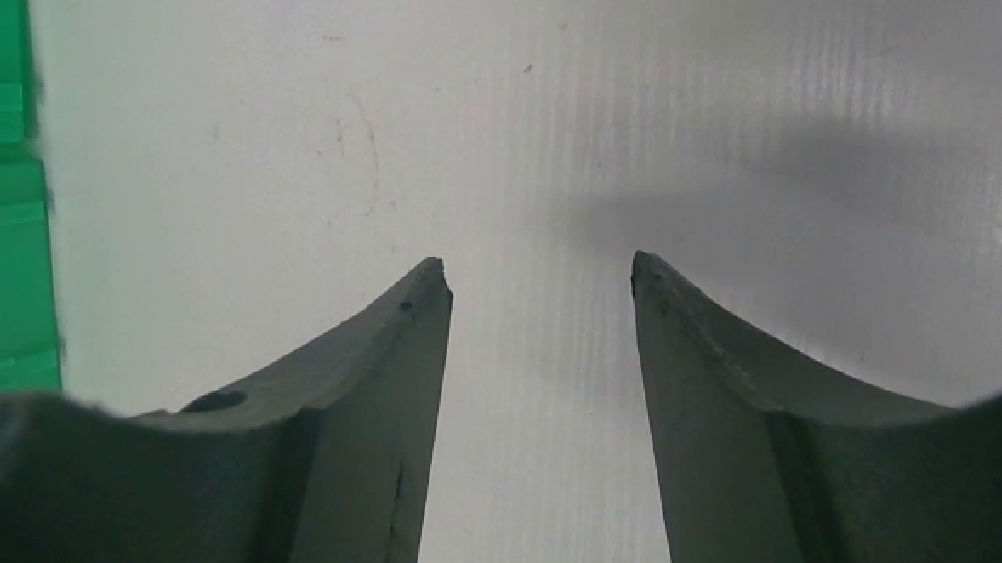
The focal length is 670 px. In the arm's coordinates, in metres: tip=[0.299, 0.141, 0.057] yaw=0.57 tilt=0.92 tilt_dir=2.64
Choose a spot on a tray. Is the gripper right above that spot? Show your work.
Tray: pixel (21, 114)
Going straight down, the gripper lands at: (624, 238)
Gap right in the picture ≈ -0.353 m
Gap up in the picture ≈ 0.036 m
Picture right, in the arm's axes = (cos(yaw), sin(yaw)) = (cos(0.57), sin(0.57)) = (0.842, 0.540)
Picture up, in the arm's axes = (-sin(yaw), cos(yaw)) = (-0.540, 0.842)
Move = gap right × picture right + gap up × picture up = -0.353 × (0.842, 0.540) + 0.036 × (-0.540, 0.842) = (-0.317, -0.160) m
Target = tip + move = (0.299, 0.141) + (-0.317, -0.160) = (-0.018, -0.019) m
Length of the move = √((-0.317)² + (-0.160)²) = 0.355 m
Lined up (within 0.02 m)? 0.355 ≥ 0.02, so no
